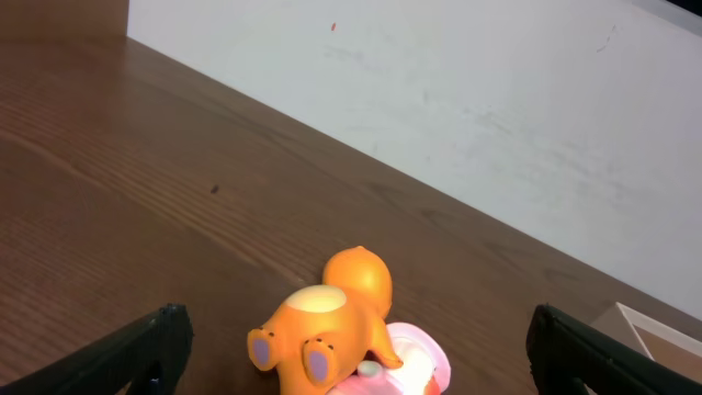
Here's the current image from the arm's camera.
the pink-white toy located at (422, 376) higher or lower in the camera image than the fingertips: lower
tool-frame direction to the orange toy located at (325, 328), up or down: down
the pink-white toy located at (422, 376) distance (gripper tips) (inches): 6.7
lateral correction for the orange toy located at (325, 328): left
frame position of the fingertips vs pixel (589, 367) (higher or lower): higher
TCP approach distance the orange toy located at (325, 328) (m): 0.086
